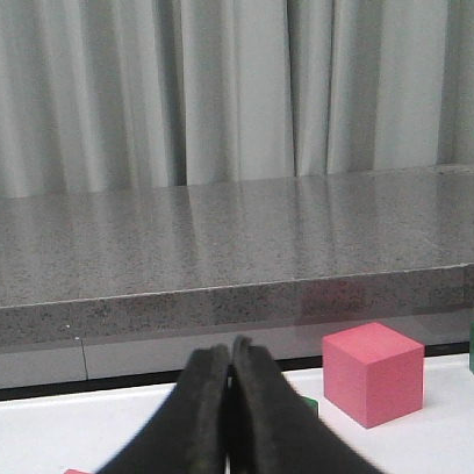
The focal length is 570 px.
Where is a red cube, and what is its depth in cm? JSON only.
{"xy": [373, 365], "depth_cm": 45.3}
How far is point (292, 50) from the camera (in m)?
1.115
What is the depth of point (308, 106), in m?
1.122
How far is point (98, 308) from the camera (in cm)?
53.6
